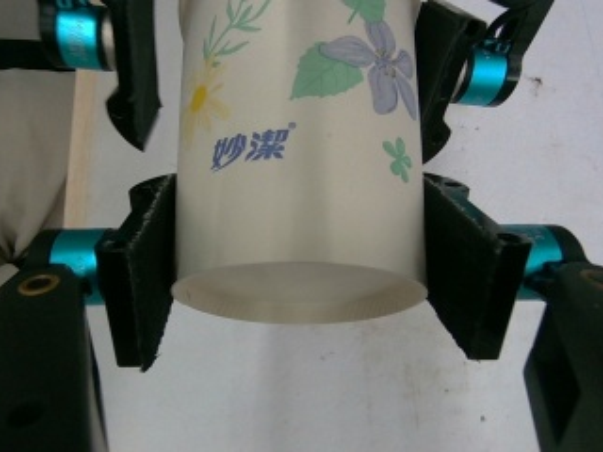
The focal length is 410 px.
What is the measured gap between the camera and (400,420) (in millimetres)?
203

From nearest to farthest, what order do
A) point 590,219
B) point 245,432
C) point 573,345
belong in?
point 573,345
point 245,432
point 590,219

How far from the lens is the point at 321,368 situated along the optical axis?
20.3 cm

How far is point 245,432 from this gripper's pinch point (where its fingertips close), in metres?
0.122

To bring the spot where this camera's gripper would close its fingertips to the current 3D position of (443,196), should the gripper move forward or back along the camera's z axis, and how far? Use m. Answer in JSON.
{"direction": "back", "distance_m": 0.021}

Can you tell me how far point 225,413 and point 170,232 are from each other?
134 millimetres

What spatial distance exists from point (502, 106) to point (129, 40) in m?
0.224

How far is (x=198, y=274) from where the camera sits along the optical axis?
7.7 cm

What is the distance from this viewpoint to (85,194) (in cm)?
20.6

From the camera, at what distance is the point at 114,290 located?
2.82 inches

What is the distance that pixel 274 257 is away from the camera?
6.9 cm

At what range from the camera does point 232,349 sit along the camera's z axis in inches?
7.84

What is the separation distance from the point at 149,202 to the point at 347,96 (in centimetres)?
4.6

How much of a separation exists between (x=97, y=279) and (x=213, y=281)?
2.3 centimetres

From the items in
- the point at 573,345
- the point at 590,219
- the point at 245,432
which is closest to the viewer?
the point at 573,345

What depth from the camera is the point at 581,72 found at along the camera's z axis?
0.868ft

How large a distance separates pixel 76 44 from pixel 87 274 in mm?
63

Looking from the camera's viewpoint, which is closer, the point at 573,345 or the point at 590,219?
the point at 573,345

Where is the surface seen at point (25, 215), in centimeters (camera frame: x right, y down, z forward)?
(-25.5, -1.0, 35.3)

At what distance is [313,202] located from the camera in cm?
7.2

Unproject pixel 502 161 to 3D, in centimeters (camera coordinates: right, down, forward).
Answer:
(11.3, -3.7, 24.3)

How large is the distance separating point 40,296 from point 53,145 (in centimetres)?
35.2

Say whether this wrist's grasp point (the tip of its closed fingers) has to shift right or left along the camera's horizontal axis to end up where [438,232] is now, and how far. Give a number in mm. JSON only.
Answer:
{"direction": "right", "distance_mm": 32}

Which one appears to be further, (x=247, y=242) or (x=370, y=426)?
(x=370, y=426)

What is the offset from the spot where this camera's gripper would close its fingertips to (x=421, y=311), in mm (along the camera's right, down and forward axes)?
(63, 36, 104)

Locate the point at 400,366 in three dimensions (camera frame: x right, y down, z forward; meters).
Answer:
(0.048, 0.070, 0.209)

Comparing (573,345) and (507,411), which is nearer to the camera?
(573,345)
